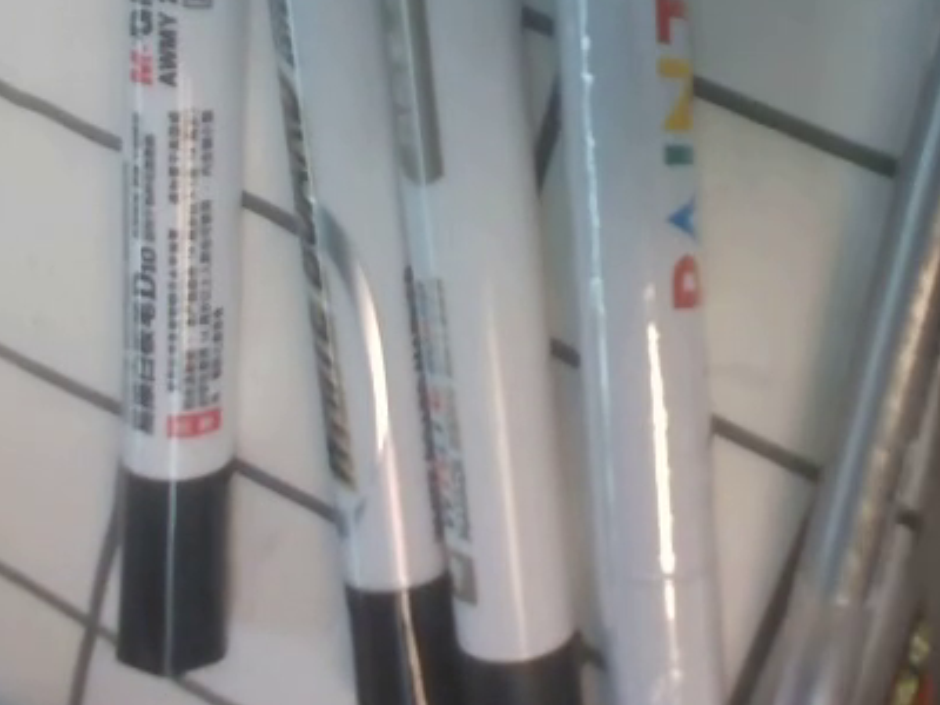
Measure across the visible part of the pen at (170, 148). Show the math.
Actual size ≈ 1.5 cm
Edges: (122, 148), (242, 149)
Size in pixels = √((242 − 122)² + (149 − 148)²) = 120 px
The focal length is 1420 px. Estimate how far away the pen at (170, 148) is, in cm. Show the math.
Depth = focal length × actual size ÷ size in pixels = 1420 × 1.5 ÷ 120 = 17.8 cm
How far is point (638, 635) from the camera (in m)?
0.177
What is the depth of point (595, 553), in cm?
18.0
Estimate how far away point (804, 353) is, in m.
0.172
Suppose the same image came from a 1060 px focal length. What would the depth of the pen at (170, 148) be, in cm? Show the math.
Depth = focal length × actual size ÷ size in pixels = 1060 × 1.5 ÷ 120 = 13.2 cm
